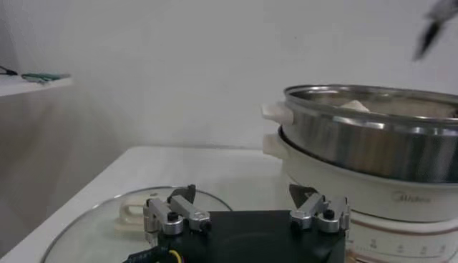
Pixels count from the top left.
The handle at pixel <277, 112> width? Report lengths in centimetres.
approx. 4.6 centimetres
